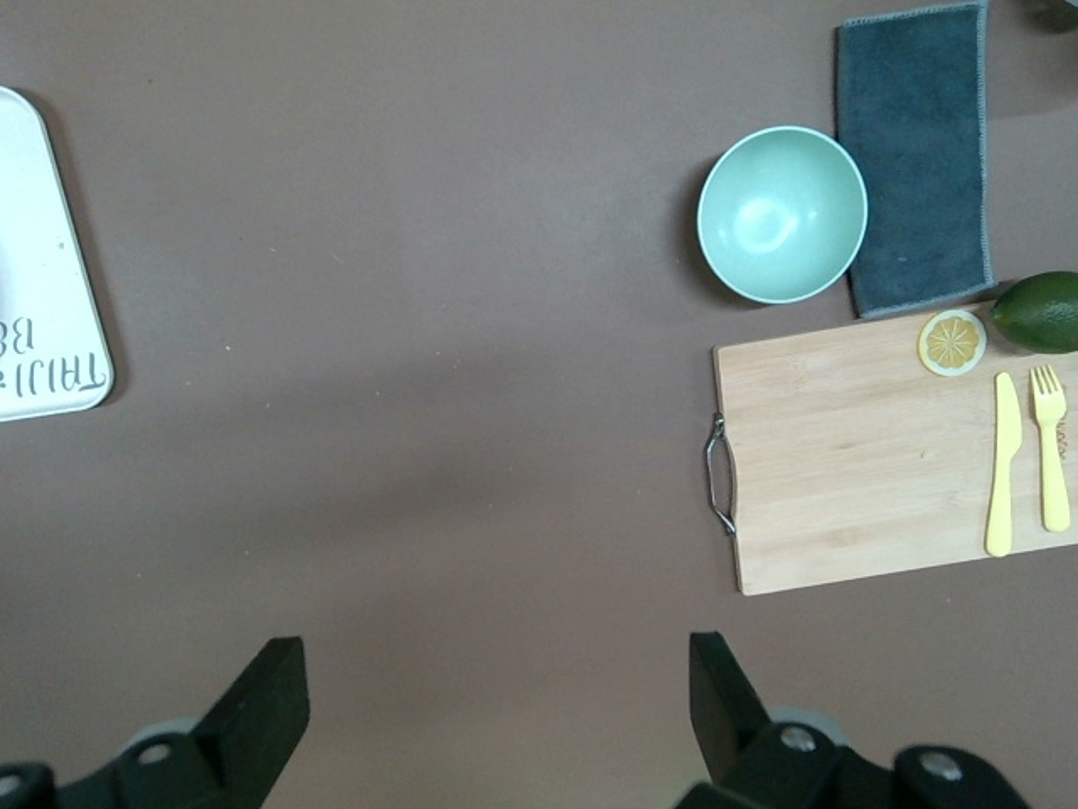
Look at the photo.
I'd like to know the width of the blue bowl. (in centimeters)
13.0 centimetres.

In three-dimensional space, how far apart are the cutting board at (863,454) and the blue bowl at (784,201)? (in centimeters)
23.5 centimetres.

